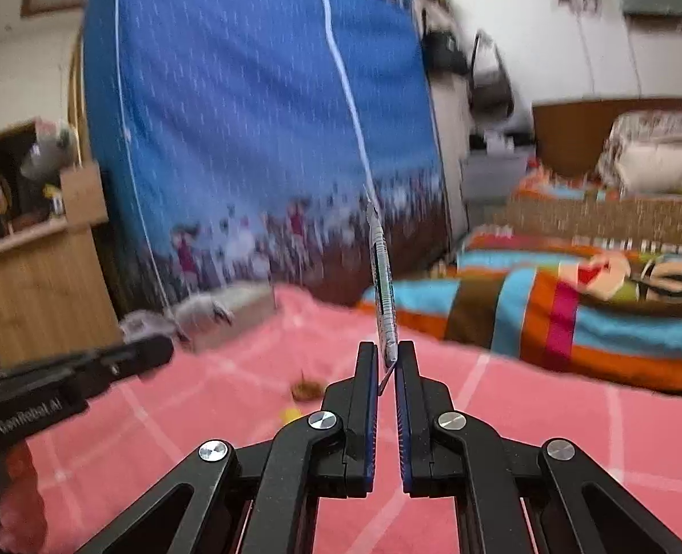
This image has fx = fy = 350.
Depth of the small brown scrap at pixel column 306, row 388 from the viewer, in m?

0.257

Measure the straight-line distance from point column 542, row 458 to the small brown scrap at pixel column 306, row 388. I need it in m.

0.213

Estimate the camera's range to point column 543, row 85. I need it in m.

1.833

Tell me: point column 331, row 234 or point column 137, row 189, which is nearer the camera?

point column 137, row 189

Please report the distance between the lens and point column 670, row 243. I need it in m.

0.613

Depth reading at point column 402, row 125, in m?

1.409

